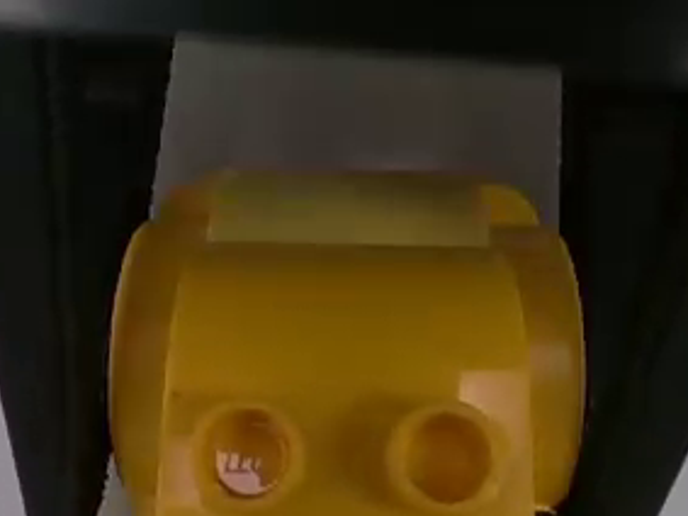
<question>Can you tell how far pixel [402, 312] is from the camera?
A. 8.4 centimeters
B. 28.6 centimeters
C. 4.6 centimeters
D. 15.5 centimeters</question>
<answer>A</answer>
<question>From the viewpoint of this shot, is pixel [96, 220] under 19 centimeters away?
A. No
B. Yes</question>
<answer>B</answer>
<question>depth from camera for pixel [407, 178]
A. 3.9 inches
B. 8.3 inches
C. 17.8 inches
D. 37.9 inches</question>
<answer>A</answer>
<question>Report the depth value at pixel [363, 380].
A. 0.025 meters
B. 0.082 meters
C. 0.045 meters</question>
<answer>B</answer>
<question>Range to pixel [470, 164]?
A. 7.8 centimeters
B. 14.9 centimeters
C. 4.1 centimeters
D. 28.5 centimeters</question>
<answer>B</answer>
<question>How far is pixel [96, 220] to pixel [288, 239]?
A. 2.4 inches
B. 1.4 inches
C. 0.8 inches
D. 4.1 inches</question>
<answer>C</answer>
